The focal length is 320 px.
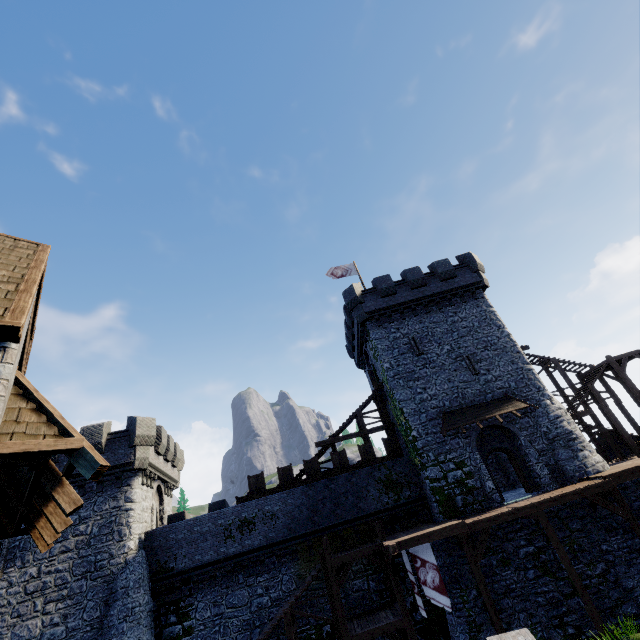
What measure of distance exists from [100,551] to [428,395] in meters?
21.6

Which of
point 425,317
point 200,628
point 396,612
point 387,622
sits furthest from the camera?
point 425,317

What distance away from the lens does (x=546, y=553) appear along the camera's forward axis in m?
16.6

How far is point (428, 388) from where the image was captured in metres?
22.2

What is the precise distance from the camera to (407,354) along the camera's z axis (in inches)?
928

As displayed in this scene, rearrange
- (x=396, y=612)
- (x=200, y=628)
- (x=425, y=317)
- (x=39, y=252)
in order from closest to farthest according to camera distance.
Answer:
(x=39, y=252), (x=396, y=612), (x=200, y=628), (x=425, y=317)

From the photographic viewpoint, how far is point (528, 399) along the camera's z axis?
2114 cm

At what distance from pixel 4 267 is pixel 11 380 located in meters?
1.96

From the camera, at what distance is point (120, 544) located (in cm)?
1830

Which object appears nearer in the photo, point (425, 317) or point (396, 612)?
point (396, 612)

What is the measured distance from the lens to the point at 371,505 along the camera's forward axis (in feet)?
67.5

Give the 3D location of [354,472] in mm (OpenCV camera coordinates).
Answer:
(2328, 10291, 21594)

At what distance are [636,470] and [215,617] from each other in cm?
2396

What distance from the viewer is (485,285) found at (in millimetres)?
25484

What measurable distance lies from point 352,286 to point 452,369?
9.75 metres

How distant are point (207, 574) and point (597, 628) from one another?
19517 mm

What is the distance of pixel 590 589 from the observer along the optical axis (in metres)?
15.6

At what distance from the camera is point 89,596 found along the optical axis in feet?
55.6

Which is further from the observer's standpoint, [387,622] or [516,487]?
[516,487]

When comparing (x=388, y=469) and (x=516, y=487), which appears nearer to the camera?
(x=388, y=469)

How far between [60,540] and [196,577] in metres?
7.88

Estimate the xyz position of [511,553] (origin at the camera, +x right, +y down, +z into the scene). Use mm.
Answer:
(10052, 12256, 16797)

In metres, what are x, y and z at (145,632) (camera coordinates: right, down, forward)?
(-9.05, 16.20, 16.59)
